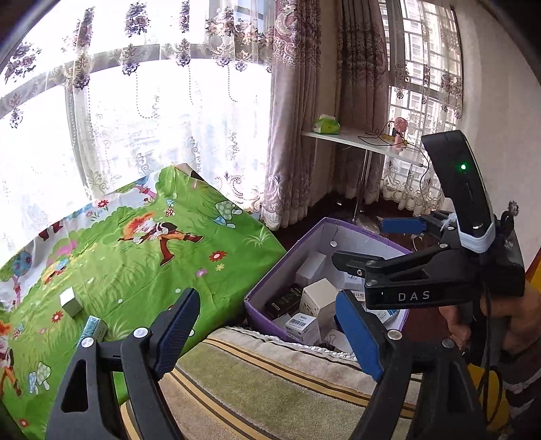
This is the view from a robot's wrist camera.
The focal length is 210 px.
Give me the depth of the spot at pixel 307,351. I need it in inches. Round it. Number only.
8

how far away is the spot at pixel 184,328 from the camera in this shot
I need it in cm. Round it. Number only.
8

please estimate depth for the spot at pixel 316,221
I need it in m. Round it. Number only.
1.56

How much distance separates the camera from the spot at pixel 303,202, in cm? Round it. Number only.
135

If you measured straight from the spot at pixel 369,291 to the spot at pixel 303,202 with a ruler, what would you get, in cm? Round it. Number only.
127

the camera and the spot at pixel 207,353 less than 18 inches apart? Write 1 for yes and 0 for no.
1

